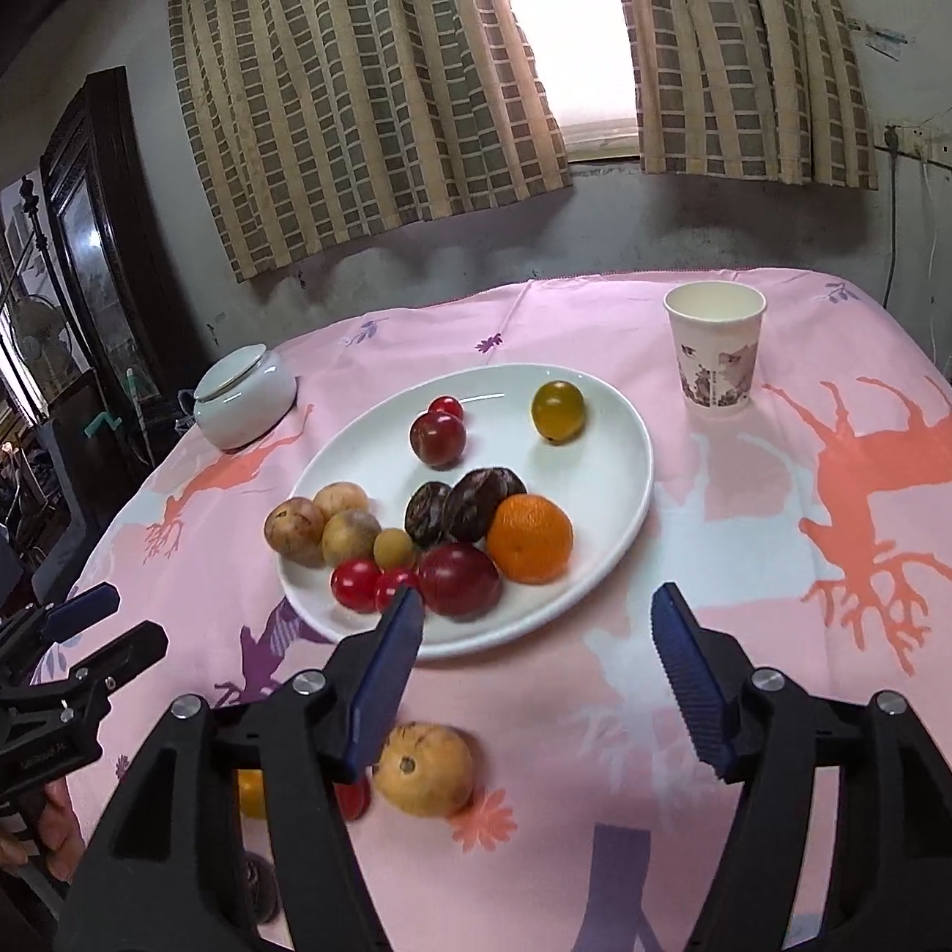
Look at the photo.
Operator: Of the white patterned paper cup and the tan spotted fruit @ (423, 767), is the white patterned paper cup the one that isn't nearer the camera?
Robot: yes
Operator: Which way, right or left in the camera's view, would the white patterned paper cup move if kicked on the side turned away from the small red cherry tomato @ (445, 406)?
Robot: left
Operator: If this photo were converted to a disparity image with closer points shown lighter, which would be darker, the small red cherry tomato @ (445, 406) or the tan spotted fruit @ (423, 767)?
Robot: the small red cherry tomato
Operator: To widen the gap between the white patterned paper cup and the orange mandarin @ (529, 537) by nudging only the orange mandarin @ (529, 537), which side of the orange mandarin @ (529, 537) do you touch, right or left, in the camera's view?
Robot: right
